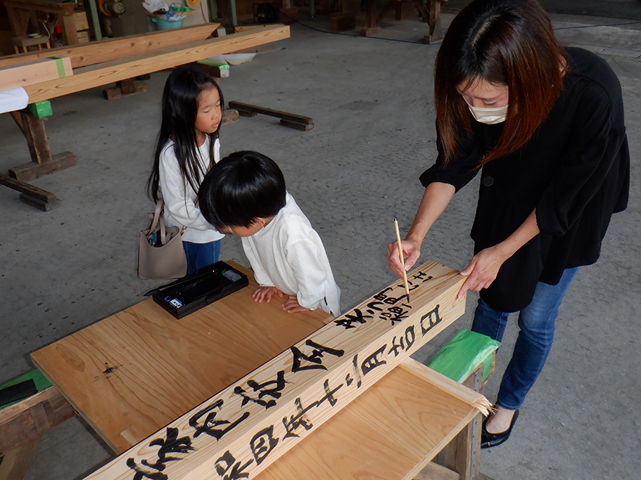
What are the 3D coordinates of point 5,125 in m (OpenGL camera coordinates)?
(-2.96, 1.08, -5.27)

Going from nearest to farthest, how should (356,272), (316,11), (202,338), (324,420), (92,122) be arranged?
1. (324,420)
2. (202,338)
3. (356,272)
4. (92,122)
5. (316,11)

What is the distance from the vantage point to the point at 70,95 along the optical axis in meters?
6.06

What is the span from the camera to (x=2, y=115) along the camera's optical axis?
5.58m

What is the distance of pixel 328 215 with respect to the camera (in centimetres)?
353

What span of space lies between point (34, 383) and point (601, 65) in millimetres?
1523

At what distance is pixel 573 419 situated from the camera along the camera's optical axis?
6.65ft

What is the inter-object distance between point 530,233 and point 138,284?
2134mm

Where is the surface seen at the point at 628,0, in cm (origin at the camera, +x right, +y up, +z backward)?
(609, 474, -1073)

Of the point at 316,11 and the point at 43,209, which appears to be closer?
the point at 43,209

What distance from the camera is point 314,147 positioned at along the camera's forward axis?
14.9ft

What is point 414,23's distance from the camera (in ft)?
29.8

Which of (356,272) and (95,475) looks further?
(356,272)

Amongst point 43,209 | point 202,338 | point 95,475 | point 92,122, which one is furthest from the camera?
point 92,122

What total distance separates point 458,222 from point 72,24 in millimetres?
4571

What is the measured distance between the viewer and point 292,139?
4.71m

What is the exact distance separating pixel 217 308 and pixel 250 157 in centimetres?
44

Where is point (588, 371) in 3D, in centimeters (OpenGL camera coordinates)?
(110, -54, -223)

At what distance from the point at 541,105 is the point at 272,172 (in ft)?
2.42

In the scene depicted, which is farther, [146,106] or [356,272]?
[146,106]

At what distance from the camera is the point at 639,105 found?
5107 mm

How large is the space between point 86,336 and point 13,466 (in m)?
0.53

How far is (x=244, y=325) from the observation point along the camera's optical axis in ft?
4.89
